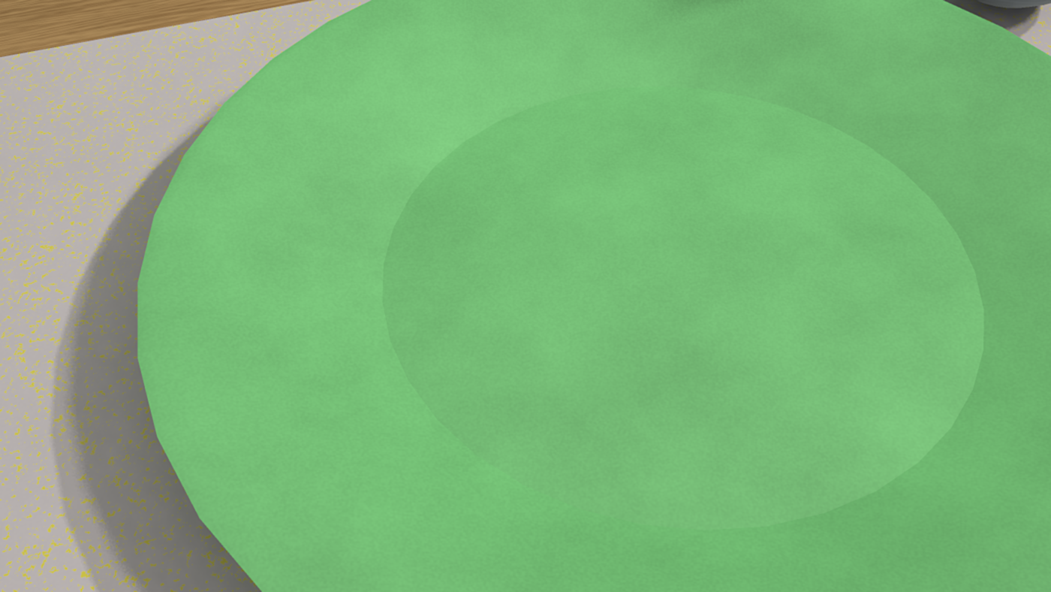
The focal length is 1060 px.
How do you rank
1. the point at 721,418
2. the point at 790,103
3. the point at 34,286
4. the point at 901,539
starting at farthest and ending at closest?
1. the point at 790,103
2. the point at 34,286
3. the point at 721,418
4. the point at 901,539

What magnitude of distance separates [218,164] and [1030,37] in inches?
10.42

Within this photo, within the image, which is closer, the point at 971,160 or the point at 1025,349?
the point at 1025,349

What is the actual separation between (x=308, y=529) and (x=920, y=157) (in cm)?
20.1

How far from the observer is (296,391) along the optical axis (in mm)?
244

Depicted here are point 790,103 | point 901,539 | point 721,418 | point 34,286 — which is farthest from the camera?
point 790,103

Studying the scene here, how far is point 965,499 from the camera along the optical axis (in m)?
0.228

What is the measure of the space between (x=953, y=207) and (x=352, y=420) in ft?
0.569

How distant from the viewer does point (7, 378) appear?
262 millimetres

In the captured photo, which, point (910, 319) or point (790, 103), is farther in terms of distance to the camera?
point (790, 103)

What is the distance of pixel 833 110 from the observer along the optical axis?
321mm

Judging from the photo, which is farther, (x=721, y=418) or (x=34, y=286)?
(x=34, y=286)

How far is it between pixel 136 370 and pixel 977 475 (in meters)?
0.199

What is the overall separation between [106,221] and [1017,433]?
0.793ft

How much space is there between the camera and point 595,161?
12.14 inches

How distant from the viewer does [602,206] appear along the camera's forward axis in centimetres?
29.6

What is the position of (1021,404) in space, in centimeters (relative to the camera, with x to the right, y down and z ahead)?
(11.5, 2.5, 24.6)

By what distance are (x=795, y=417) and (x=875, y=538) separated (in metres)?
0.035

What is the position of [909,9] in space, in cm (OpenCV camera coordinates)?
(12.0, -9.0, 33.3)

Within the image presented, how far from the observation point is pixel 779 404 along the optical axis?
9.85 inches

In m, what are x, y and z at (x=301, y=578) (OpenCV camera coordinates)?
(-0.043, 0.054, 0.205)

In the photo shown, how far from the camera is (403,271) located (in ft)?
0.917

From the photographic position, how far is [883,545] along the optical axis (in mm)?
221
